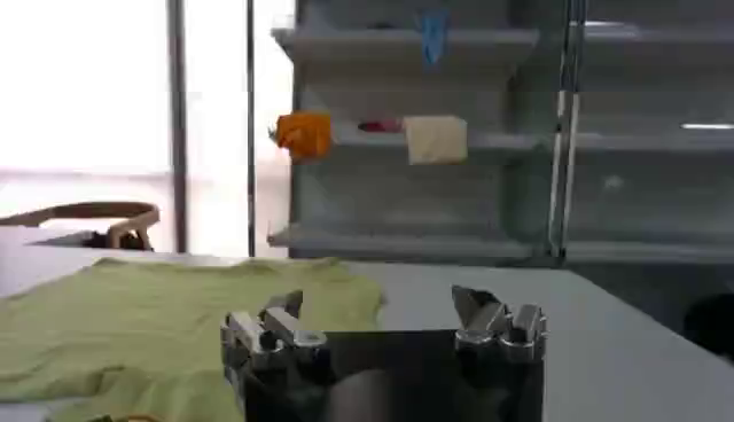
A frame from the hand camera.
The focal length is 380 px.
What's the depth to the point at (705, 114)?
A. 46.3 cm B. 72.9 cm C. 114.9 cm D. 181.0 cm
C
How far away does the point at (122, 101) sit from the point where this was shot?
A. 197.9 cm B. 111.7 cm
A
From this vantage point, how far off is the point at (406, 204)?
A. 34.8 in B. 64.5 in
B
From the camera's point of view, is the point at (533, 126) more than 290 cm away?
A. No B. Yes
A
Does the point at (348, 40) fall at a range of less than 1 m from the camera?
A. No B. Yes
A
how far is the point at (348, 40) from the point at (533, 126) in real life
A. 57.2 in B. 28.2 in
B
